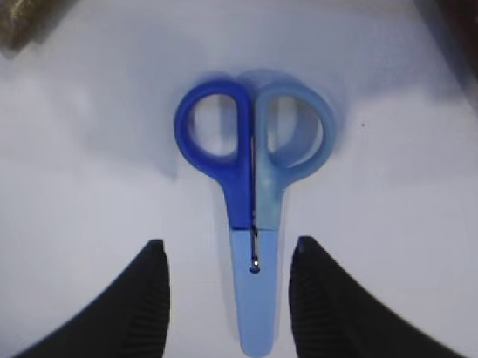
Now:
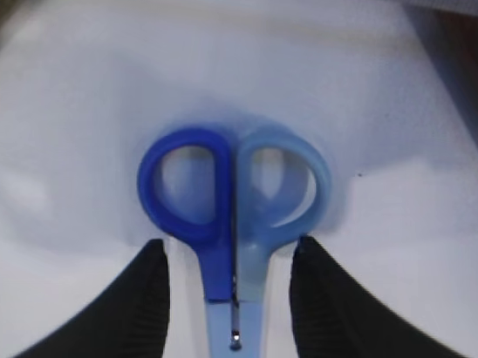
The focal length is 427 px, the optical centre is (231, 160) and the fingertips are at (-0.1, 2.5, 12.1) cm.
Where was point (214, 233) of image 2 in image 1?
[237, 169]
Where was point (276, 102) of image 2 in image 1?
[290, 56]
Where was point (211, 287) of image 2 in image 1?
[234, 216]
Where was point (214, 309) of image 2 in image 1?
[236, 236]
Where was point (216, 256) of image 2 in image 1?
[239, 189]
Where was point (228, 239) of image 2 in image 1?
[248, 177]
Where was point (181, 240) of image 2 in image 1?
[209, 176]
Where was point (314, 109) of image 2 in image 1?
[323, 63]
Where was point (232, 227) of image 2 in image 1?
[252, 165]
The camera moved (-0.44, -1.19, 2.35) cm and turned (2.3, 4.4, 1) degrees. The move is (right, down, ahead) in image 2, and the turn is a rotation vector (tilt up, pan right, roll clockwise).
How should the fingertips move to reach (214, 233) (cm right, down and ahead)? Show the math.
Same point in image 1: (237, 169)
Lens distortion: small
With the camera's turn undone = (237, 169) rotated by (-2.3, -4.4, -1) degrees = (204, 186)
Disparity in y = 186 - 233 = -47 px
Pixels from centre = 186 - 160 = 26 px
Depth = (focal length * move down - pixels from centre * move ahead) / disparity = (427 * (-1.19) - 26 * 2.35) / (-47) = (-508.13 - 61.1) / (-47) = -569.23 / (-47) = 12.1 cm
Right of the camera = (x - centre x) * depth / focal length = (214 - 231) * 12.1 / 427 = -0.5 cm
Down from the camera = (y - centre y) * depth / focal length = (233 - 160) * 12.1 / 427 = 2.1 cm
Offset = (right, down, depth) - fingertips = (-0.5, 2.1, 12.1) - (-0.1, 2.5, 12.1) = (-0.4, -0.4, 0.0) cm
Would closing now pinch that exact spot? yes
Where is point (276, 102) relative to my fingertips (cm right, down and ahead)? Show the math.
Same point in image 1: (290, 56)
Lens distortion: small
With the camera's turn undone = (290, 56) rotated by (-2.3, -4.4, -1) degrees = (255, 74)
Disparity in y = 74 - 102 = -28 px
Pixels from centre = 74 - 160 = -86 px
Depth = (focal length * move down - pixels from centre * move ahead) / disparity = (427 * (-1.19) - (-86) * 2.35) / (-28) = (-508.13 - (-202.1)) / (-28) = -306.03 / (-28) = 10.9 cm
Right of the camera = (x - centre x) * depth / focal length = (276 - 231) * 10.9 / 427 = 1.1 cm
Down from the camera = (y - centre y) * depth / focal length = (102 - 160) * 10.9 / 427 = -1.5 cm
Offset = (right, down, depth) - fingertips = (1.1, -1.5, 10.9) - (-0.1, 2.5, 12.1) = (1.2, -4.0, -1.2) cm
Would closing now pinch that exact spot? no
